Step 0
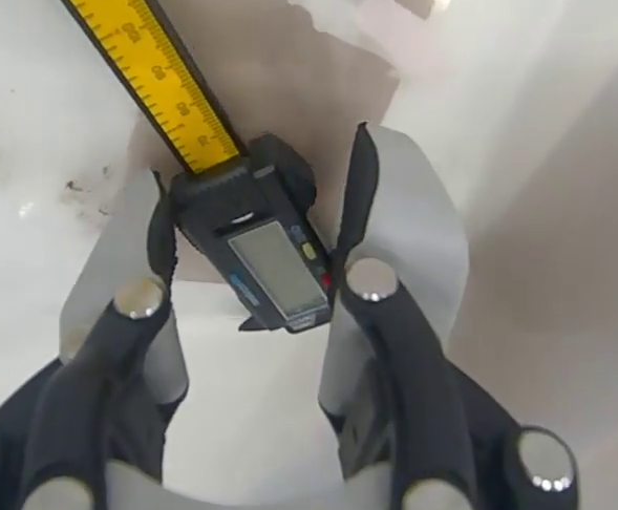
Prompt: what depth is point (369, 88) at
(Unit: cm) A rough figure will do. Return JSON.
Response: {"answer_cm": 12}

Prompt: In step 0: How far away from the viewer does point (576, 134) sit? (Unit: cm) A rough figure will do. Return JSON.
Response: {"answer_cm": 13}

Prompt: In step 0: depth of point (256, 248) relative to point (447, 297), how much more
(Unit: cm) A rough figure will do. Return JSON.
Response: {"answer_cm": 3}

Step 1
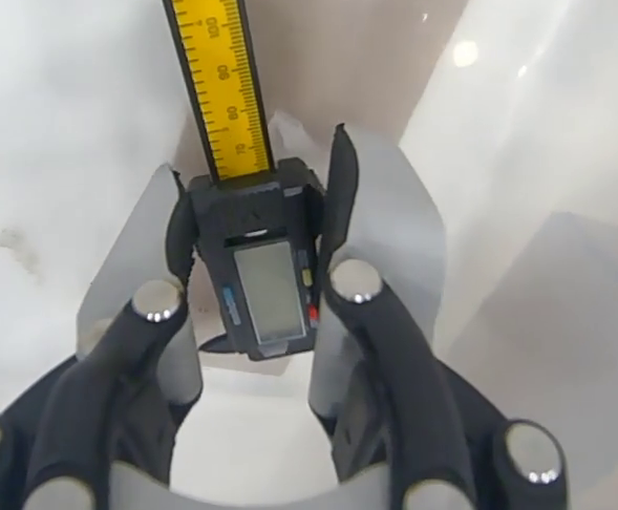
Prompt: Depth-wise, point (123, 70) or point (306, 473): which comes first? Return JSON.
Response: {"answer": "point (123, 70)"}

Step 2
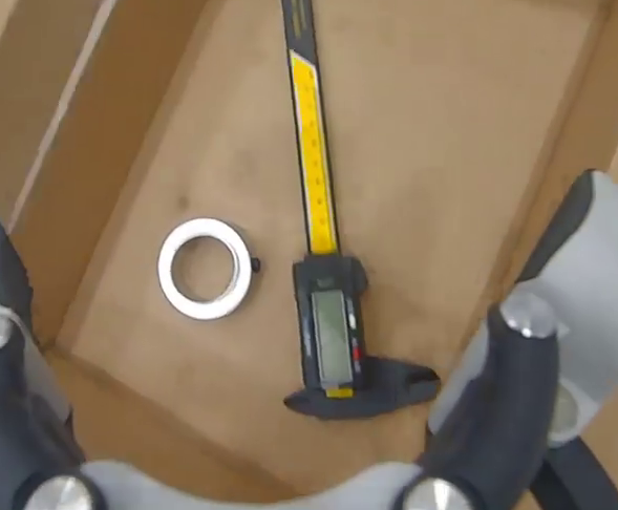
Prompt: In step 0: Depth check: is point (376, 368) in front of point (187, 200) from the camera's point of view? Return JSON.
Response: {"answer": true}

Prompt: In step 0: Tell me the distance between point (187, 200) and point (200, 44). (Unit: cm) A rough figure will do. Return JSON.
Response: {"answer_cm": 4}

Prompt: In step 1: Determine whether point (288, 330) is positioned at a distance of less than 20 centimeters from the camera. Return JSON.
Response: {"answer": true}

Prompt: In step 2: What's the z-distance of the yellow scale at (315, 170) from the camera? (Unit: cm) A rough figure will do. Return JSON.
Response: {"answer_cm": 25}

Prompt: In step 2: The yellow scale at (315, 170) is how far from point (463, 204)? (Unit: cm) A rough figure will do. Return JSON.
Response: {"answer_cm": 7}

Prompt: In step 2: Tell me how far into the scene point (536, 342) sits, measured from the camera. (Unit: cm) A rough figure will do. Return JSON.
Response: {"answer_cm": 8}

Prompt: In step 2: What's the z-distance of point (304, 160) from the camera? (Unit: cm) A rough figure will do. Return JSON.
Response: {"answer_cm": 25}

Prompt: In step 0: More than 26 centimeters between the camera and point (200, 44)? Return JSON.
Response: {"answer": false}

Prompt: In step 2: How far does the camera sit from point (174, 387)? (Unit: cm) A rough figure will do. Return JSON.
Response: {"answer_cm": 27}

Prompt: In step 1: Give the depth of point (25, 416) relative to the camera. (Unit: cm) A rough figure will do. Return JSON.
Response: {"answer_cm": 8}

